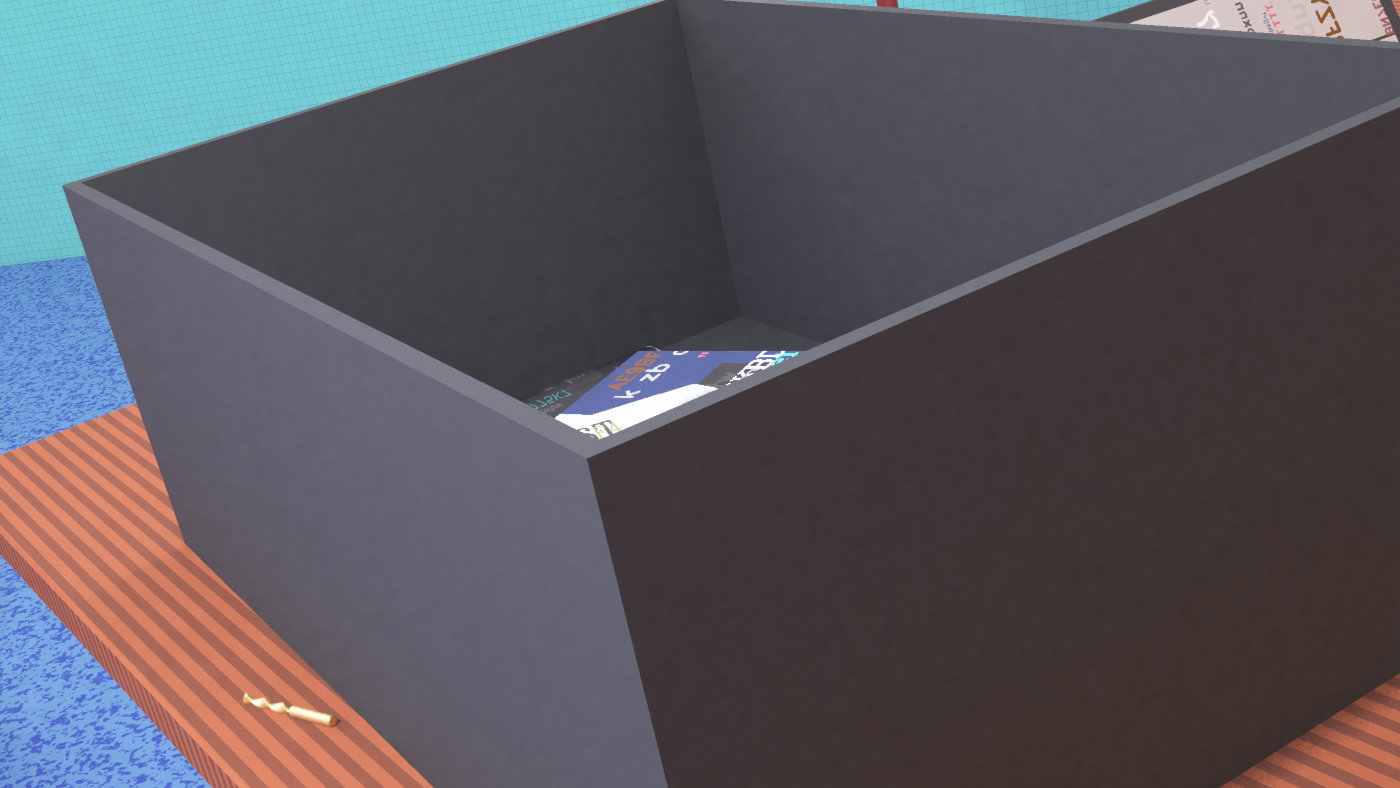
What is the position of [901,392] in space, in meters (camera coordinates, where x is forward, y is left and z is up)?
(0.541, -0.060, 0.000)

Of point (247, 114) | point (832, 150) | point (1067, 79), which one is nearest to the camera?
point (1067, 79)

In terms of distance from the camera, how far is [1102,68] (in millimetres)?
842

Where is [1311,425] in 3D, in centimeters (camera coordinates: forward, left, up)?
(64.3, -21.6, -1.1)

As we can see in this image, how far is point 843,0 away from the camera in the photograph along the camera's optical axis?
3.79 meters

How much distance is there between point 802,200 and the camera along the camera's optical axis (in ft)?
3.63

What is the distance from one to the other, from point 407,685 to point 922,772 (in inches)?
9.80

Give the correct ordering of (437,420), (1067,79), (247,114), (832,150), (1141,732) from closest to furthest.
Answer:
(437,420), (1141,732), (1067,79), (832,150), (247,114)

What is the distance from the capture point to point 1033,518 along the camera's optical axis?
0.58 m

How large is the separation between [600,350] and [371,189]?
0.623ft

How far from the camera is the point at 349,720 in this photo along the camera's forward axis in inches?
32.79

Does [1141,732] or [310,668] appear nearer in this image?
[1141,732]

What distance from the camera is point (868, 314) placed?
108.9 cm

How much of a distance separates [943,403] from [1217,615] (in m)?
0.16

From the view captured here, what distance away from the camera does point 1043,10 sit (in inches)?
145.20

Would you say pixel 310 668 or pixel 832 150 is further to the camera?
pixel 832 150

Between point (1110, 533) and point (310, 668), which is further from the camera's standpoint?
point (310, 668)

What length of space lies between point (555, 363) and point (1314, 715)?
59.2cm

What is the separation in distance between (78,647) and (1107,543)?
6.954 ft

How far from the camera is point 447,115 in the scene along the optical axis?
1.08m

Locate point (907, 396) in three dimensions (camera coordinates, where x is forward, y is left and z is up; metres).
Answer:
(0.542, -0.062, -0.001)

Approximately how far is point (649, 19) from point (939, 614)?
65.5 cm

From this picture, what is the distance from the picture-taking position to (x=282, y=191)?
3.409ft
